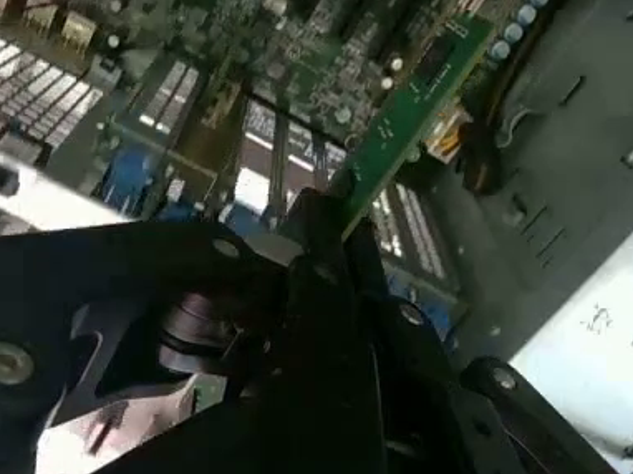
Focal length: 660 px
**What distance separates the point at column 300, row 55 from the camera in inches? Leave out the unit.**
12.4

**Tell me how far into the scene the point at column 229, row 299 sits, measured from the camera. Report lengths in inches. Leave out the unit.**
4.4

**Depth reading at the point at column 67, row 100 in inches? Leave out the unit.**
10.0

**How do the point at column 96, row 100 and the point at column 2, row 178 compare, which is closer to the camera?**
point at column 2, row 178

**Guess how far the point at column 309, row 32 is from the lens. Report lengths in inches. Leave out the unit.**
12.2

